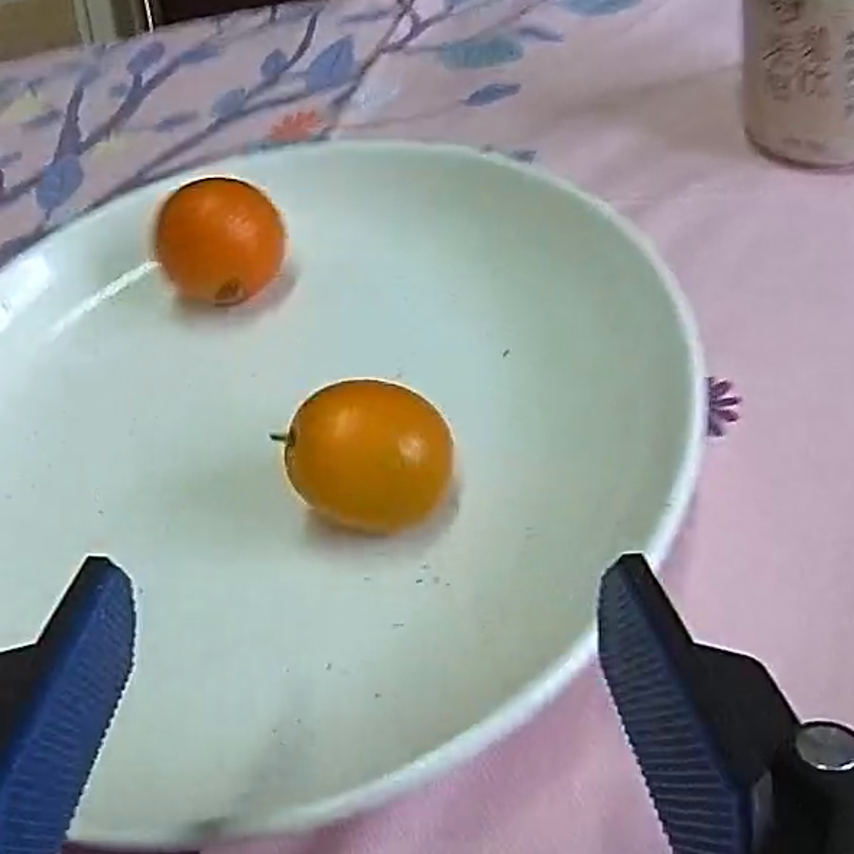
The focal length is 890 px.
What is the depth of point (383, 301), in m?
0.30
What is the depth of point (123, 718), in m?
0.20
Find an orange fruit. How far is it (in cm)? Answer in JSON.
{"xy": [216, 230], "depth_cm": 29.1}
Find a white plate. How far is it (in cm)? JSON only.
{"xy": [311, 674], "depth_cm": 20.0}
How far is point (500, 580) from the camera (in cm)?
20.5
